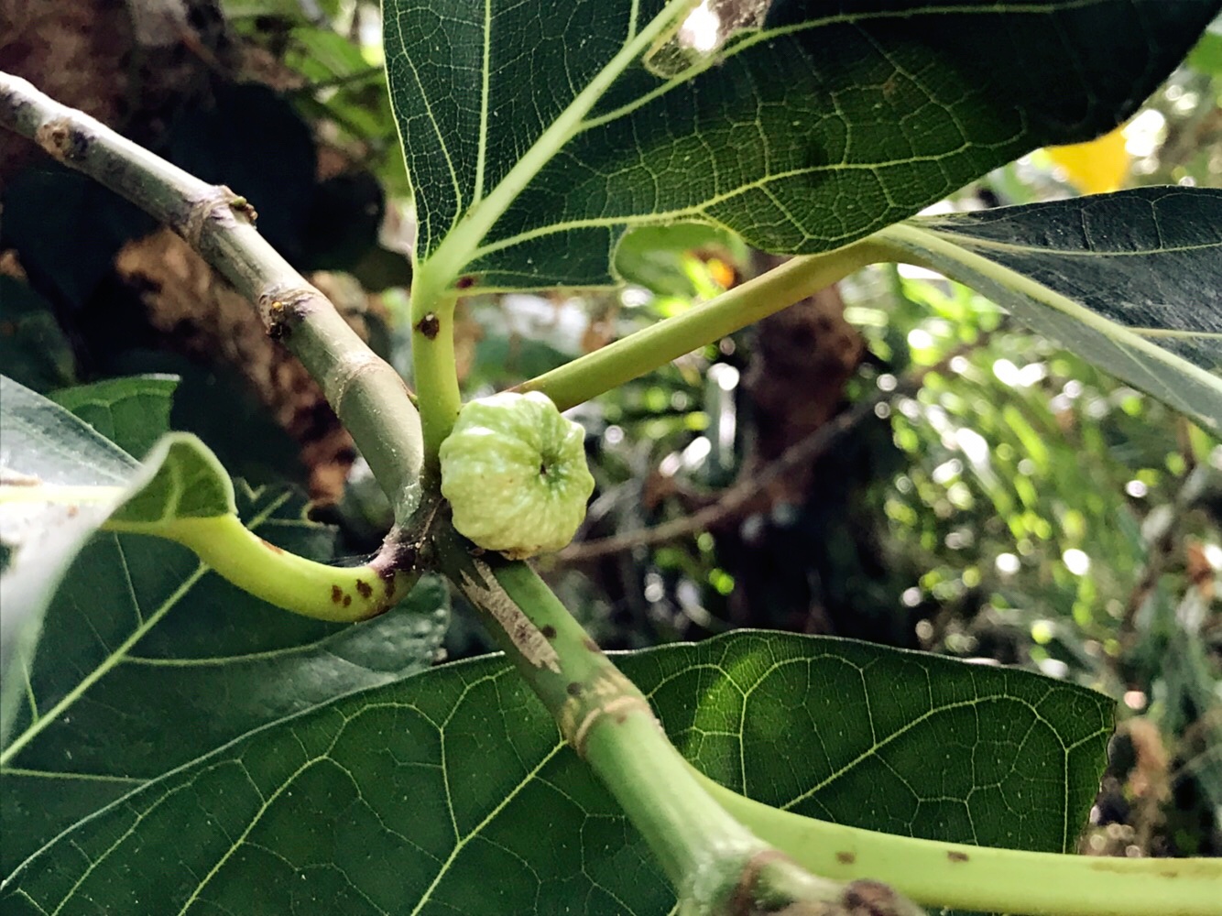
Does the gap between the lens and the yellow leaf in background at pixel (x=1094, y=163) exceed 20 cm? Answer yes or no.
yes
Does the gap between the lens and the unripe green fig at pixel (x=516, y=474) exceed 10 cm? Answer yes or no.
yes
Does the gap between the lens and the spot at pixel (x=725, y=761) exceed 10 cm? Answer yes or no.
yes
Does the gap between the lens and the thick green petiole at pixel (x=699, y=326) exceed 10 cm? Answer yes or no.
yes
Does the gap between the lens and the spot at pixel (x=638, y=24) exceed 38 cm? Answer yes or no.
no
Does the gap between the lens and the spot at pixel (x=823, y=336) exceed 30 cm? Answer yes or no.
yes
